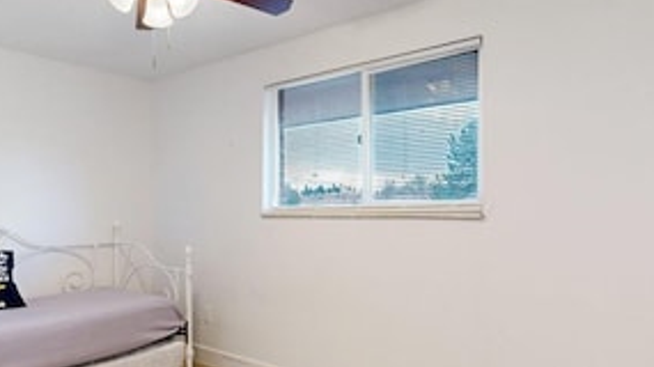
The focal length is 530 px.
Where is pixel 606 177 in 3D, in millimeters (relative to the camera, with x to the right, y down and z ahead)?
(1105, -13, 2250)

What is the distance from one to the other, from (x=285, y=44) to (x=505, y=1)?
136 cm

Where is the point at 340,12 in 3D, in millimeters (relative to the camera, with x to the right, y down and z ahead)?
(49, -913, 2924)

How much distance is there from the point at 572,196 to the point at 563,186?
5 cm

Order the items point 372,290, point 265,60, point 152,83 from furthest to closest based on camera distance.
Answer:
point 152,83 → point 265,60 → point 372,290

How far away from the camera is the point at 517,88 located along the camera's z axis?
2.50 meters

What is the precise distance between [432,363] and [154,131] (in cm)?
280

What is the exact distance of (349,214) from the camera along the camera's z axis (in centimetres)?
303

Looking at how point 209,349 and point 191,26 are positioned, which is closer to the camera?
point 191,26

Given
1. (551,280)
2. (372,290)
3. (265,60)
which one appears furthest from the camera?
(265,60)

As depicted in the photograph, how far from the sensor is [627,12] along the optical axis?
7.36 feet

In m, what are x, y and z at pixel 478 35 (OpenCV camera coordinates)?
(0.69, -0.69, 2.62)

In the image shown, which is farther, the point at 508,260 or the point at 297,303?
the point at 297,303

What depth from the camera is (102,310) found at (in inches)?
113

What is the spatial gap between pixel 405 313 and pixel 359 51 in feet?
4.80

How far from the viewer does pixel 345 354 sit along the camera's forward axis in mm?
2997

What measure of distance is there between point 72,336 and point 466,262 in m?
2.07

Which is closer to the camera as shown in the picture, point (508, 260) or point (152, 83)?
point (508, 260)

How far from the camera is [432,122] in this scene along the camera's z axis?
2867 millimetres

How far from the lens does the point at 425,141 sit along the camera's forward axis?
114 inches

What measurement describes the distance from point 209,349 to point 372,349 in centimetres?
139

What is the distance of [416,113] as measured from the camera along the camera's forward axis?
9.62ft

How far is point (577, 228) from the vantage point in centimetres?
231
